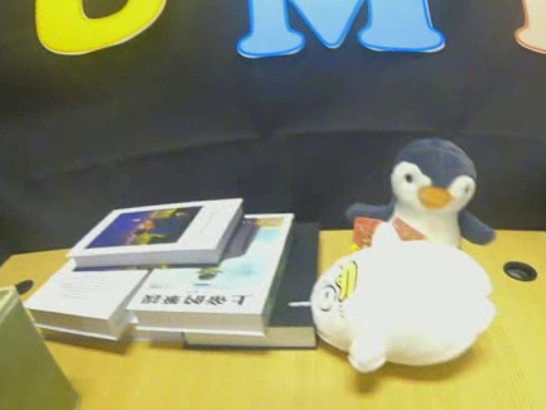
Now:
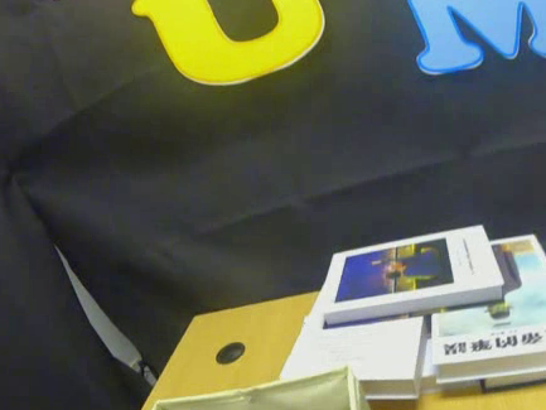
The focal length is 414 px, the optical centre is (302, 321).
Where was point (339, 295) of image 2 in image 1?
[92, 243]
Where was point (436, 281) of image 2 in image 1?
[165, 240]
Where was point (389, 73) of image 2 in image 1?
[213, 54]
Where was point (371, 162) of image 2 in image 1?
[176, 132]
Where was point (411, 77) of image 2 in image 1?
[231, 59]
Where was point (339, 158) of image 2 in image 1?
[149, 126]
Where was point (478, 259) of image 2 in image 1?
[213, 225]
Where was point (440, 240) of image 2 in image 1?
[198, 207]
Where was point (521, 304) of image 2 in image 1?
[231, 270]
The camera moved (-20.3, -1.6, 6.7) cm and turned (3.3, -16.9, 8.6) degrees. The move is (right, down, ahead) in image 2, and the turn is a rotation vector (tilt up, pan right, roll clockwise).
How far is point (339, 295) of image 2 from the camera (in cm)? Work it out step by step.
In image 1: (92, 243)
Lens distortion: too large to triangulate
Depth ≈ 55.8 cm
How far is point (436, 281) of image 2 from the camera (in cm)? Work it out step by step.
In image 1: (165, 240)
Lens distortion: too large to triangulate
Depth ≈ 49.7 cm
